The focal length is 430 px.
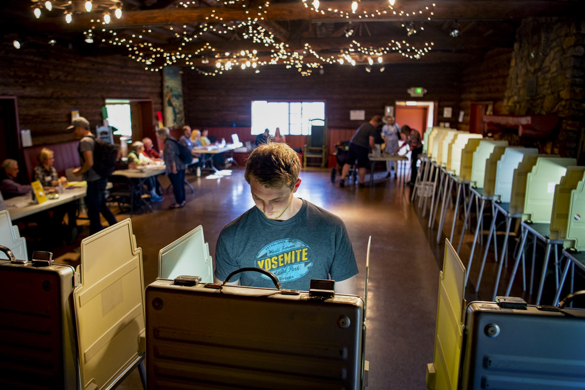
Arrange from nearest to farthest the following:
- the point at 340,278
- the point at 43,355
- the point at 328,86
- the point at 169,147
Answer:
the point at 43,355 → the point at 340,278 → the point at 169,147 → the point at 328,86

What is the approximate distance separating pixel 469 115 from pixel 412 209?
5.16m

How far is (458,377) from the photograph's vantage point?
4.02 feet

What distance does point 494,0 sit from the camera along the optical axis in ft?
18.4

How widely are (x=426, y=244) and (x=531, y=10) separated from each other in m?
3.27

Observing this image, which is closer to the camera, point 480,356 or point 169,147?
point 480,356

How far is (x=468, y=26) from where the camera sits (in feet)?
32.0

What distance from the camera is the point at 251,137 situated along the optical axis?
14.5m

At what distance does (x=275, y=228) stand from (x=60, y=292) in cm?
79

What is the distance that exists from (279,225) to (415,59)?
36.8ft

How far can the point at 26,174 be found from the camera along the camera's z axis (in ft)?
25.1

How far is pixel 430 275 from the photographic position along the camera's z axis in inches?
184

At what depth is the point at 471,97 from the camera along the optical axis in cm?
1159

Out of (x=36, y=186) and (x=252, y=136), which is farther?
(x=252, y=136)

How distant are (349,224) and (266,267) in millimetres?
5059

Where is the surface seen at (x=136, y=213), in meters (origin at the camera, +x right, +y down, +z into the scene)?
(-2.66, 0.32, 7.36)

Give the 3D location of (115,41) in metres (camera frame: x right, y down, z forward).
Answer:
(-3.69, -3.19, 8.99)

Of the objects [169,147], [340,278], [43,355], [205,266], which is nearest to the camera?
[43,355]

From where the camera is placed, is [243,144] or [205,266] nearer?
[205,266]

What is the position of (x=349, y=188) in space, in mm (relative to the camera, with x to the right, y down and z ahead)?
(1284, -140, 9703)

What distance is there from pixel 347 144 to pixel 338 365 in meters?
11.1

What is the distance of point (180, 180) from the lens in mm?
7785

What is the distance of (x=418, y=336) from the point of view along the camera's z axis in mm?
3385
